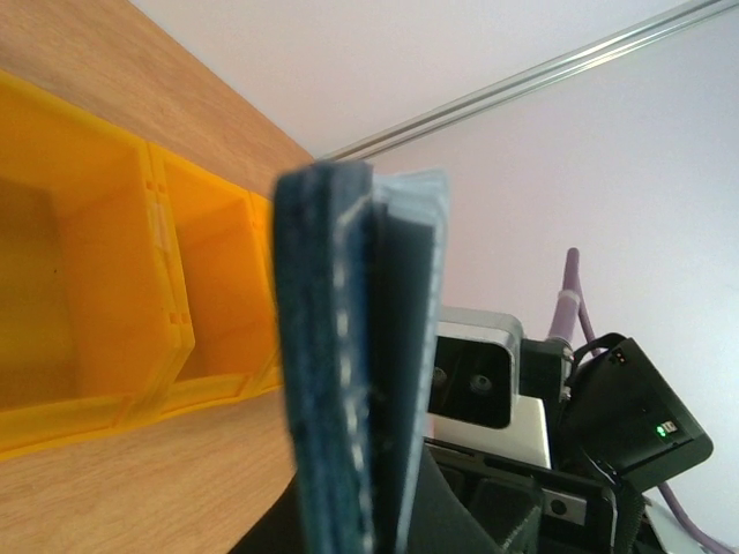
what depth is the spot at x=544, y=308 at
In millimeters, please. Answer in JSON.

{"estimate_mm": 732}

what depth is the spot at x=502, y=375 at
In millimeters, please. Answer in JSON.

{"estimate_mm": 167}

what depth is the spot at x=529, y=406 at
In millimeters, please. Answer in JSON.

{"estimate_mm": 175}

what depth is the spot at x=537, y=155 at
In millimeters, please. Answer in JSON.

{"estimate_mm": 772}

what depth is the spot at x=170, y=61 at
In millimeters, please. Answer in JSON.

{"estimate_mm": 502}

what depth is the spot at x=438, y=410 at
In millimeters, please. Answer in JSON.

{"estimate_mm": 185}

